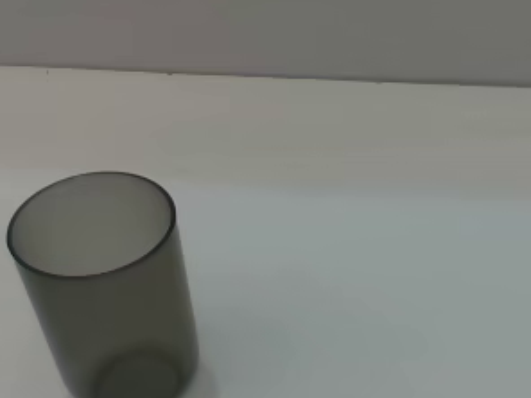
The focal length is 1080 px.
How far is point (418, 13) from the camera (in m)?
0.64
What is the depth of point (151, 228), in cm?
46.0
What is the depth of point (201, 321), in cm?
53.3
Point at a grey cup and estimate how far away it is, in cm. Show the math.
Location: (106, 291)
Opposite edges: (35, 310), (187, 283)
Span in the image = √((187 - 35)² + (310 - 283)²) = 154 px
Real span ≈ 6.4 cm
Distance = focal length × real span / span in the image = 1080 × 6.4 / 154 = 44.9 cm
